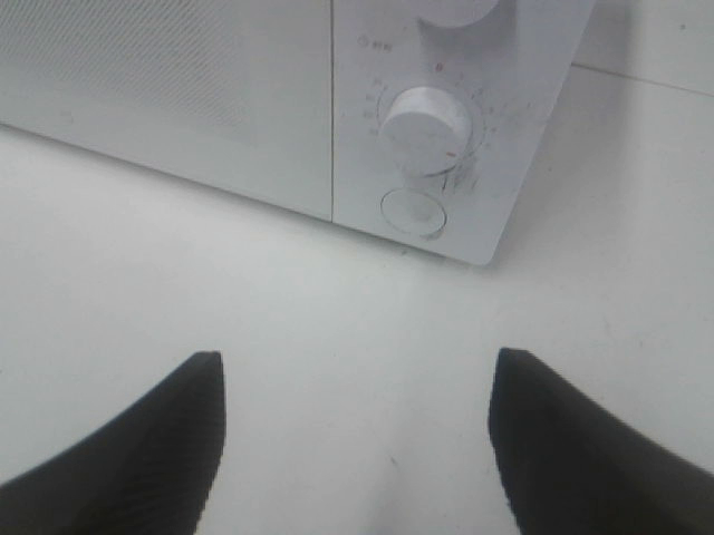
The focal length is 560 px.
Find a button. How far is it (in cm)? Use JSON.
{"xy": [413, 211], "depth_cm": 29.6}
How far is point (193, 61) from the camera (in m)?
0.272
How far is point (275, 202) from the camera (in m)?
0.334
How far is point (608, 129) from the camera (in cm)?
42.3
